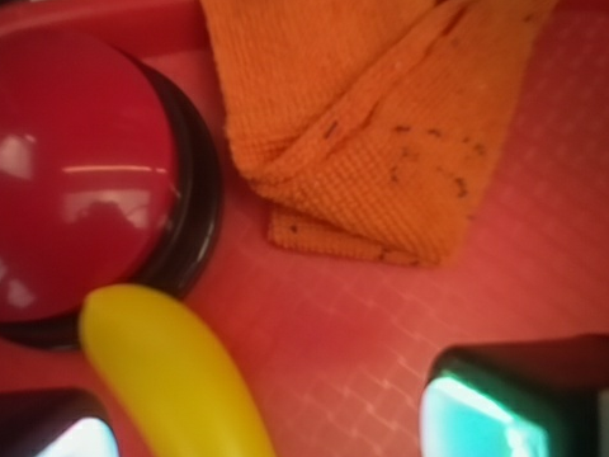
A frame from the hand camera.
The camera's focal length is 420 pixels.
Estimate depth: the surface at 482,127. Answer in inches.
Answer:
~4.5 in
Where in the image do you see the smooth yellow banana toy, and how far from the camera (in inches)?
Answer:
193,422, 3.3 in
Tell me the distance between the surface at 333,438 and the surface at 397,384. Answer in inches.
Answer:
~0.9 in
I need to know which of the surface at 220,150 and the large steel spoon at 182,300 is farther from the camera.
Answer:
The camera can't see the large steel spoon from here.
